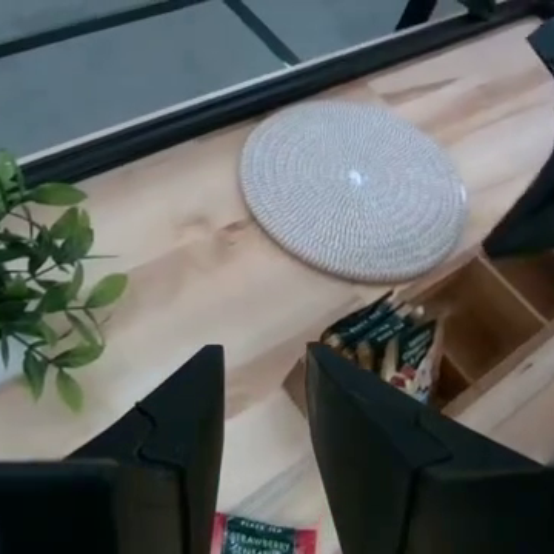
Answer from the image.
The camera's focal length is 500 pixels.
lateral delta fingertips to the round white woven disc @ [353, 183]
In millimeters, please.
Roughly 99 millimeters to the right.
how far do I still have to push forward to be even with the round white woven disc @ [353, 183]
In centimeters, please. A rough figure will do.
About 33 centimeters along the axis.
